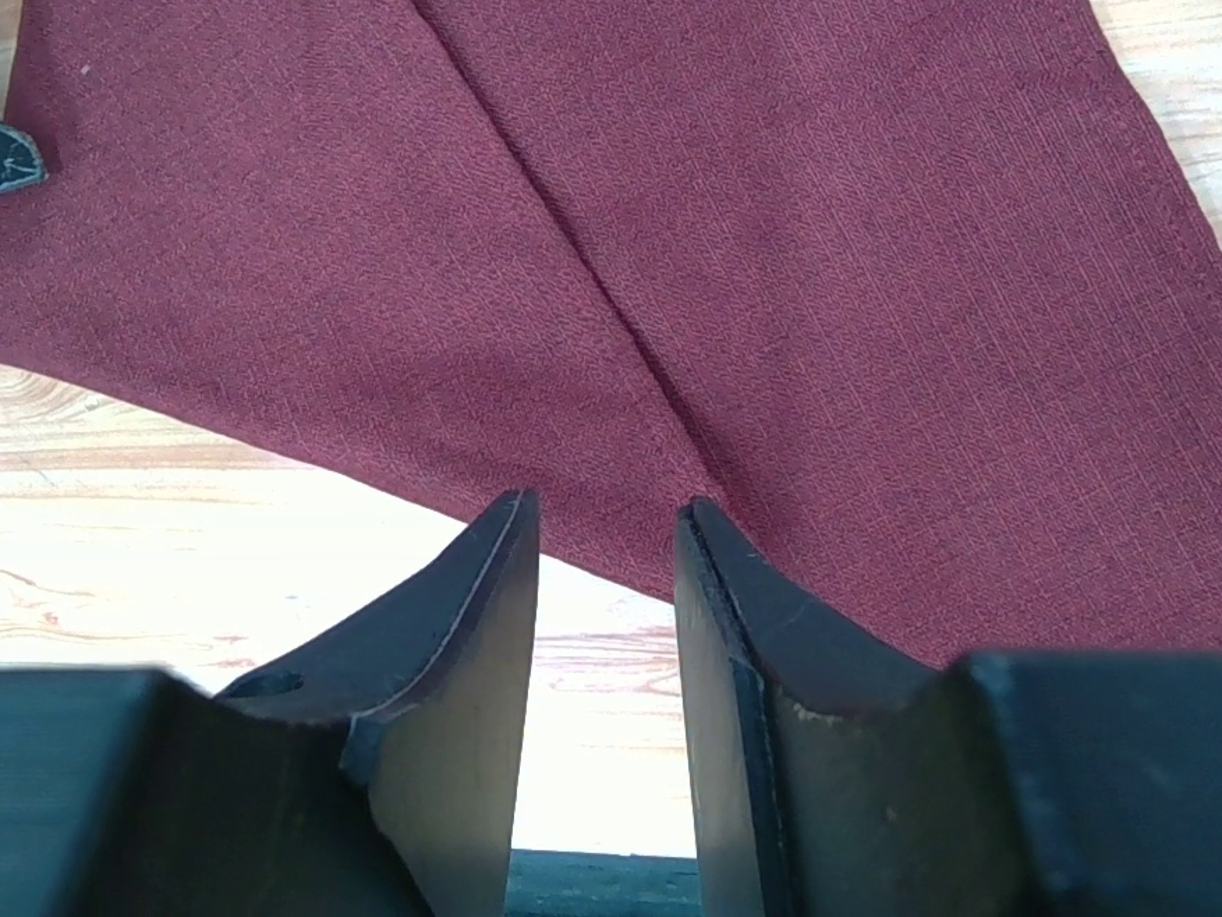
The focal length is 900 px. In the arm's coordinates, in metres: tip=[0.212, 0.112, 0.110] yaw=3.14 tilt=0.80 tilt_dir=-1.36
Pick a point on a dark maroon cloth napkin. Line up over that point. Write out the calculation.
Dark maroon cloth napkin: at (633, 211)
Where the gripper would land: (682, 439)
Gap right in the picture ≈ -0.013 m
Gap up in the picture ≈ 0.061 m
Picture right, in the arm's axes = (cos(yaw), sin(yaw)) = (cos(3.14), sin(3.14)) = (-1.000, 0.002)
Picture up, in the arm's axes = (-sin(yaw), cos(yaw)) = (-0.002, -1.000)
Move = gap right · picture right + gap up · picture up = -0.013 · (-1.000, 0.002) + 0.061 · (-0.002, -1.000) = (0.013, -0.061) m
Target = tip + move = (0.212, 0.112) + (0.013, -0.061) = (0.225, 0.051) m
Length of the move = √(0.013² + (-0.061)²) = 0.062 m
Already lined up (within 0.02 m)? 0.062 ≥ 0.02, so no
